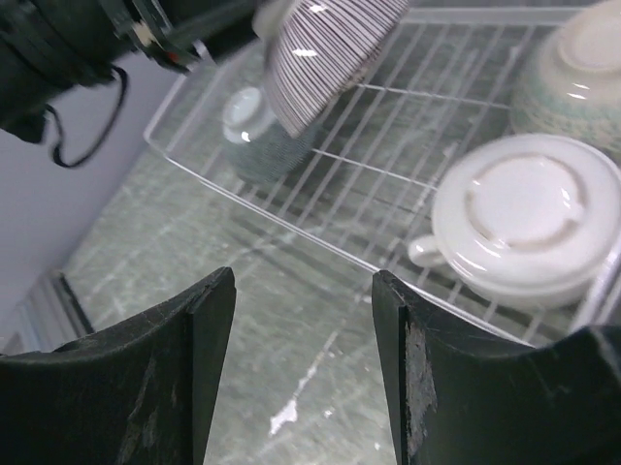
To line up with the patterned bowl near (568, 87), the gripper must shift right.
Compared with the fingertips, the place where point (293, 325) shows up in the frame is lower.
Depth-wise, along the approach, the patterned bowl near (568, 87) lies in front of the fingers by 13.4 centimetres.
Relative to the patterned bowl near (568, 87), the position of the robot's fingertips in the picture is lower.
